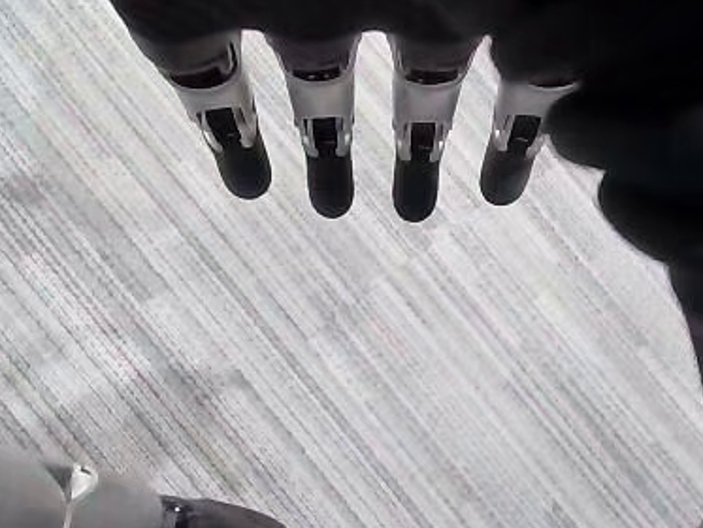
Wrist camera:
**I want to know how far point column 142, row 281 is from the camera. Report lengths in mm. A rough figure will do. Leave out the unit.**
538

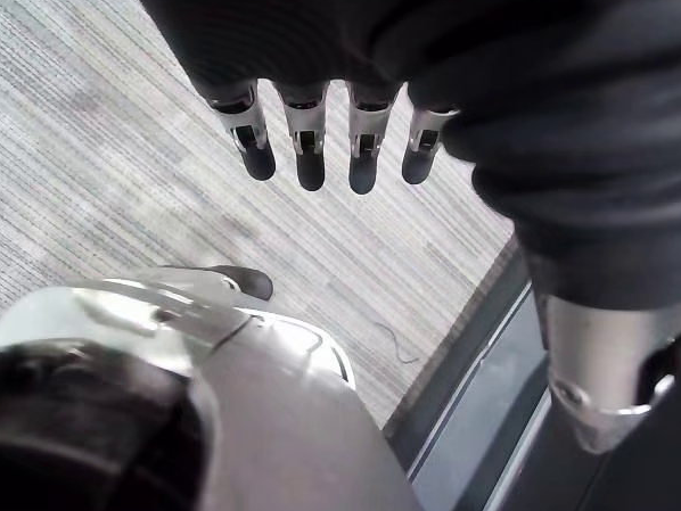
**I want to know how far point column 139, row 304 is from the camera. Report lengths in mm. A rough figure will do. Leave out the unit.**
155

